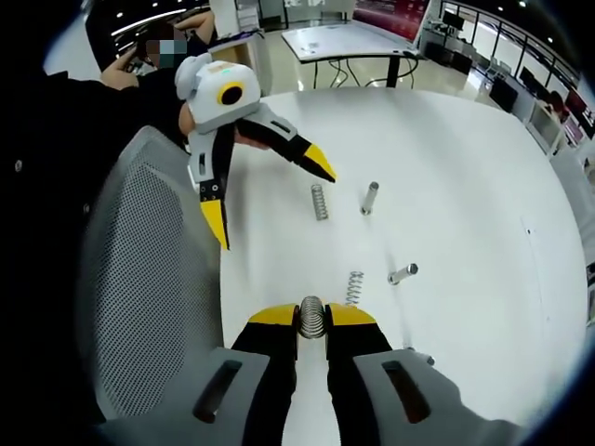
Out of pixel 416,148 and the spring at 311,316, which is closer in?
It's the spring at 311,316.

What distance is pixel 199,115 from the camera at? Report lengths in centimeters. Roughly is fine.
15 cm from the camera.

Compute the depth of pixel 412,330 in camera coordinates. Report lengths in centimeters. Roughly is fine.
19 cm, roughly.

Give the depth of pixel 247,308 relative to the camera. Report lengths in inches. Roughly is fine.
That's 9 in.

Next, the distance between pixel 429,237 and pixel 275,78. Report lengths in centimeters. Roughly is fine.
Estimated: 270 cm.

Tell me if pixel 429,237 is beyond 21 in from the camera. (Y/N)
N

